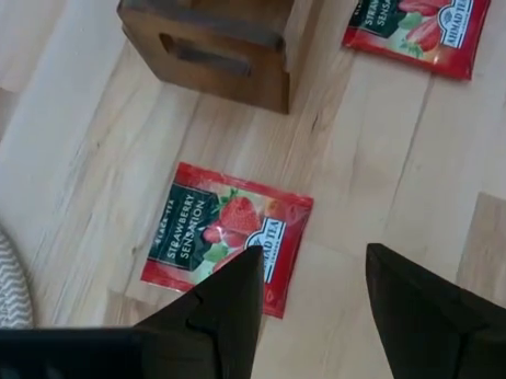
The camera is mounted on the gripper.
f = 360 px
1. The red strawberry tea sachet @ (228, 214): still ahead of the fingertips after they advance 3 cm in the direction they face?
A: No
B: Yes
B: Yes
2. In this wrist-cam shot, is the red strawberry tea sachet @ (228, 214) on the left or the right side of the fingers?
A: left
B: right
A: left
